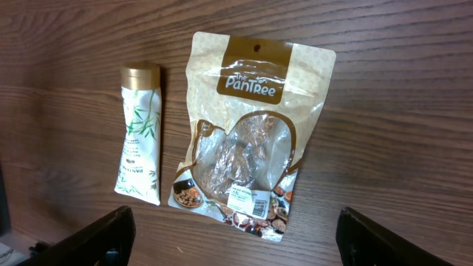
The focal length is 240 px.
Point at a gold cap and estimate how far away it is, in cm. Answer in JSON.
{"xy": [140, 72], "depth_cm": 28.7}
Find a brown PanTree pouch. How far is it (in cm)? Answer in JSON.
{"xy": [259, 78], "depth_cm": 25.3}
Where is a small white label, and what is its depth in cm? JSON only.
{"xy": [248, 202], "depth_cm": 28.4}
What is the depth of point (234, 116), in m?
0.267
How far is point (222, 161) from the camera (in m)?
0.292
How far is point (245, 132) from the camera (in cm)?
27.0
